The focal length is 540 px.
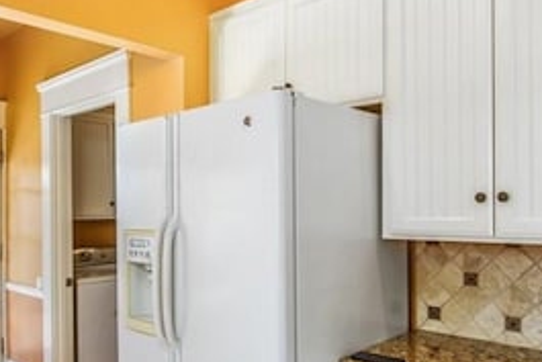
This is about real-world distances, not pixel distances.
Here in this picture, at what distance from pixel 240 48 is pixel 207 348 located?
143 cm

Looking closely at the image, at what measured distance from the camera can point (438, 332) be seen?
2202 millimetres

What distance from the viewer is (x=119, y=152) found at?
222 centimetres

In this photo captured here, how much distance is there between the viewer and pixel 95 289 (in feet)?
13.0

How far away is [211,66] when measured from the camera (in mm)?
2744

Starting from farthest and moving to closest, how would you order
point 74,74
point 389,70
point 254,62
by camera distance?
1. point 74,74
2. point 254,62
3. point 389,70

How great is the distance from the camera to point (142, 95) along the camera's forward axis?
293 cm

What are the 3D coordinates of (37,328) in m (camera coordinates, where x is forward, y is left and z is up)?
(3.80, 1.71, -1.08)

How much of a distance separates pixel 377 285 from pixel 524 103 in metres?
0.80

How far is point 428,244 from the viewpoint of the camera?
2283mm

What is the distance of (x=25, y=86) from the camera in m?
4.13

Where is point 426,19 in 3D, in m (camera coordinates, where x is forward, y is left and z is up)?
(1.99, -0.53, 0.55)

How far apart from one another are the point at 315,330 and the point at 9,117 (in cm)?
353

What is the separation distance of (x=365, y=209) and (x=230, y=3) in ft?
4.79

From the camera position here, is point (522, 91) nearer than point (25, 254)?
Yes

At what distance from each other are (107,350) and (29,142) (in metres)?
1.69

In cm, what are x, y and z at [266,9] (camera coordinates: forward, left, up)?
(253, 3, 76)

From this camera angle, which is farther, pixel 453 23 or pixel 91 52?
pixel 91 52

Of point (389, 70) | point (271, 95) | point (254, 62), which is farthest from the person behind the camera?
point (254, 62)

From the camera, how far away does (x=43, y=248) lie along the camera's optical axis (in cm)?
371

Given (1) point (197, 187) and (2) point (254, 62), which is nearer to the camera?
(1) point (197, 187)

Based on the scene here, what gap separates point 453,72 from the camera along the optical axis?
6.28 feet

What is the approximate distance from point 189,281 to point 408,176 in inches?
34.5
